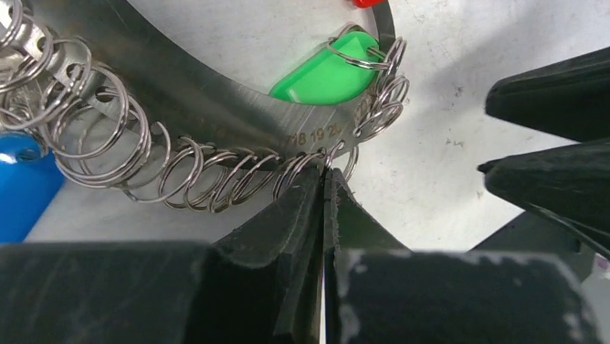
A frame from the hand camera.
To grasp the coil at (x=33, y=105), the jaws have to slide left.
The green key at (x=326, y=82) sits 3 cm from the gripper's fingertips.
